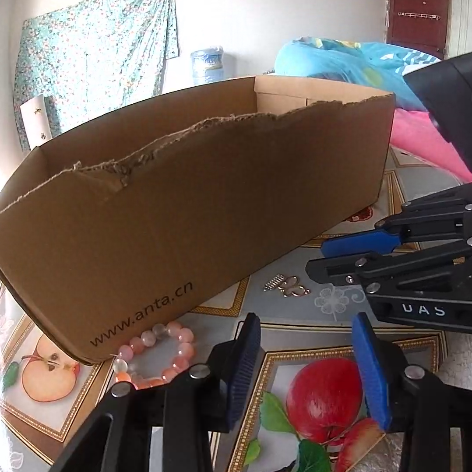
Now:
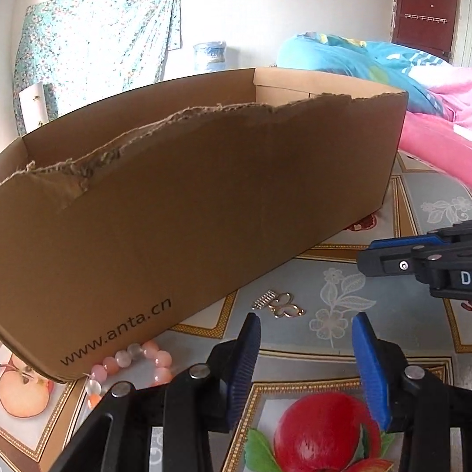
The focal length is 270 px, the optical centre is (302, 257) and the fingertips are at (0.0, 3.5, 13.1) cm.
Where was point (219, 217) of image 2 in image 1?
[234, 211]
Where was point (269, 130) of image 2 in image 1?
[273, 136]
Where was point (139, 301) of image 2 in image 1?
[165, 284]
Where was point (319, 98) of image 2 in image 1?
[314, 106]
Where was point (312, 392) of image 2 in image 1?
[319, 358]
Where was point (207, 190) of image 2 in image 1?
[224, 187]
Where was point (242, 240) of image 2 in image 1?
[254, 231]
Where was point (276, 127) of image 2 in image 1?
[279, 133]
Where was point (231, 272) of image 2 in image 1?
[245, 259]
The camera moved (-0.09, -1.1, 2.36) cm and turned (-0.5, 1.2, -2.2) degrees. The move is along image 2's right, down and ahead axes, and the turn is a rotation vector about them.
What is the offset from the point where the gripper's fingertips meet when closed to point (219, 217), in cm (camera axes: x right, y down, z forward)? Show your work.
Match in image 1: (234, 211)
Lens distortion: small
With the camera's turn undone = (234, 211) rotated by (0.5, -1.2, 2.2) degrees = (230, 206)
Disparity in x = 230 − 219 = 11 px
Pixels from centre = 230 − 302 = -72 px
Depth = (focal length × move right − pixels from centre × move ahead) / disparity = (270 × (-0.09) − (-72) × 2.36) / 11 = (-24.3 − (-169.92)) / 11 = 145.62 / 11 = 13.2 cm
Right of the camera ≈ -4.3 cm
Down from the camera ≈ -2.0 cm
From the fingertips = (right, down, depth) − fingertips = (-4.3, -2.0, 13.2) − (0.0, 3.5, 13.1) = (-4.3, -5.5, 0.1) cm
If I closed now, would that point be between the fingertips? no
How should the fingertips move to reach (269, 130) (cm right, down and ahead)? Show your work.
Match in image 1: (273, 136)
Lens distortion: too large to triangulate
Estimated depth ≈ 11.4 cm
Right of the camera ≈ -1.5 cm
Down from the camera ≈ -5.8 cm
From the fingertips = (right, down, depth) − fingertips = (-1.5, -5.8, 11.4) − (0.0, 3.5, 13.1) = (-1.5, -9.3, -1.7) cm
If I closed now, would that point be between the fingertips? no
